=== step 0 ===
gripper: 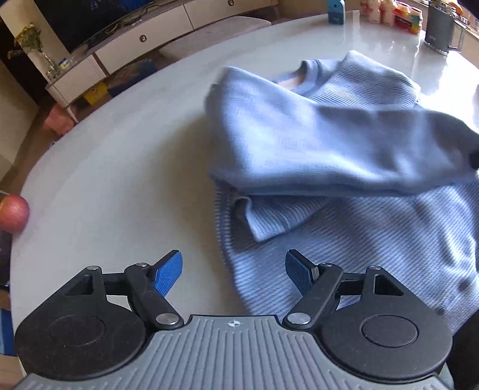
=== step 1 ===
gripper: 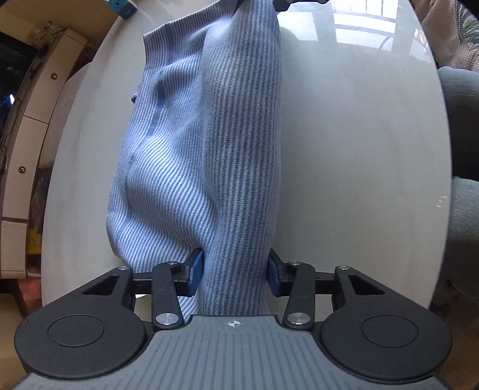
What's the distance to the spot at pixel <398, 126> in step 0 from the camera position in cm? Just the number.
18.0

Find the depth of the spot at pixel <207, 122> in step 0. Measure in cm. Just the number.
29.3

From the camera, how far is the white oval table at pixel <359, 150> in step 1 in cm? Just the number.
14.4

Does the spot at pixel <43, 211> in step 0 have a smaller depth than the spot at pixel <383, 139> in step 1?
Nope.

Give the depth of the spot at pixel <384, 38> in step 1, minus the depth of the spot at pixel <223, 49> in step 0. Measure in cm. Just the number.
-26.5

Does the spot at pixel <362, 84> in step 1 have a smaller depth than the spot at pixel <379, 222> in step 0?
Yep.

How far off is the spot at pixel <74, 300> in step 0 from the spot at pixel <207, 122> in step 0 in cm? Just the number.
27.5

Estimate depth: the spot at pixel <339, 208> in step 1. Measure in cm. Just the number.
14.6

